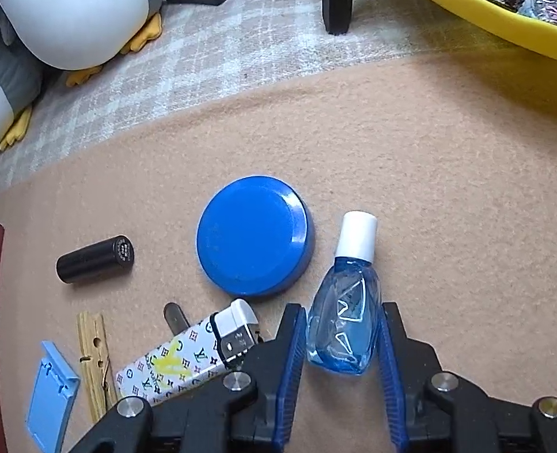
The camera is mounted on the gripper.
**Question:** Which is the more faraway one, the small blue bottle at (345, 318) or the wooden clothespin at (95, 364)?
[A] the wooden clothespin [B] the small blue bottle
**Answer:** [A] the wooden clothespin

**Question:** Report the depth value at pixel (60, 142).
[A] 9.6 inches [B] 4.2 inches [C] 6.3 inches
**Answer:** [A] 9.6 inches

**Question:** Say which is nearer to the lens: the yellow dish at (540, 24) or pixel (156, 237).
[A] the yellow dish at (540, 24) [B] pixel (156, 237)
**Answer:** [A] the yellow dish at (540, 24)

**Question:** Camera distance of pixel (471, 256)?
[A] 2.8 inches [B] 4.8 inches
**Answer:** [B] 4.8 inches

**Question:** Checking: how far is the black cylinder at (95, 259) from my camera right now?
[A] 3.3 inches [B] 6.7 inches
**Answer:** [B] 6.7 inches

